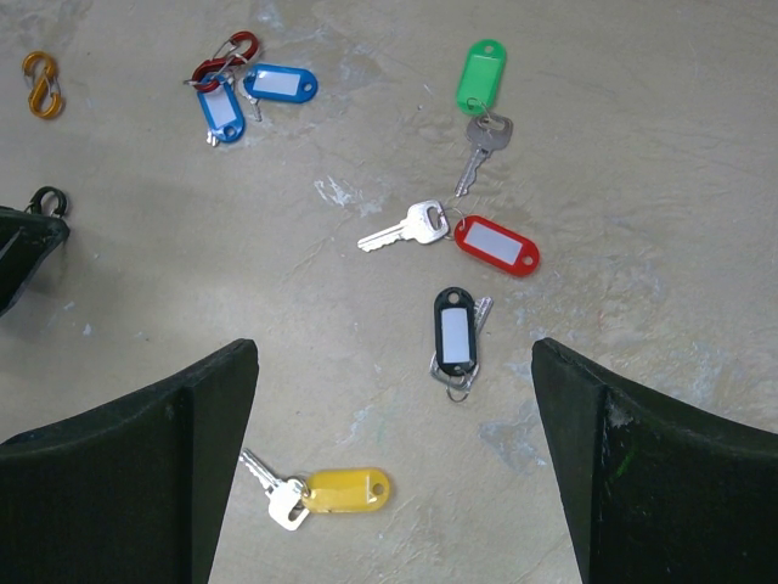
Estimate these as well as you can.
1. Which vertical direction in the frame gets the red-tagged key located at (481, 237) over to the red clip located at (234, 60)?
up
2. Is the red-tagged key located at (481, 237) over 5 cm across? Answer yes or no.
No
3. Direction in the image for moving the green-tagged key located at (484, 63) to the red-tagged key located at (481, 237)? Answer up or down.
down
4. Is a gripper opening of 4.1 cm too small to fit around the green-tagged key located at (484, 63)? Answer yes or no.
No
